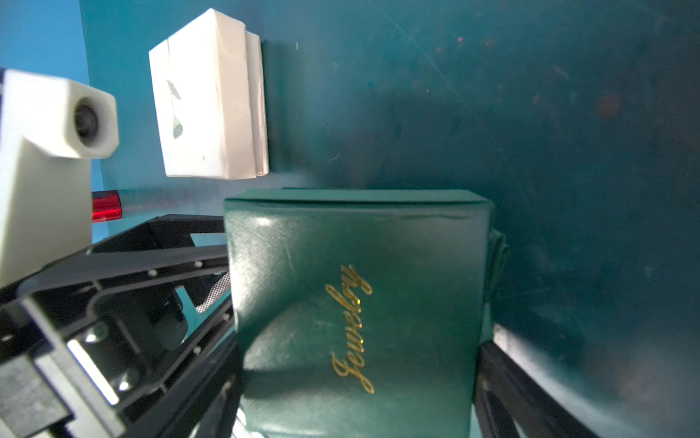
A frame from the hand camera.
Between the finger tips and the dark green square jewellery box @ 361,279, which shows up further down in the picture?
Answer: the finger tips
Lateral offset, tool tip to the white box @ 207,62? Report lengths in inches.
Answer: left 3.4 in
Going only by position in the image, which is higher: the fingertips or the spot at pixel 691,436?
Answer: the fingertips
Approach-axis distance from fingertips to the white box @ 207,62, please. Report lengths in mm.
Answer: 99 mm
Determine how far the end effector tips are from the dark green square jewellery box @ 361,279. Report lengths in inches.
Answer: 1.5 in
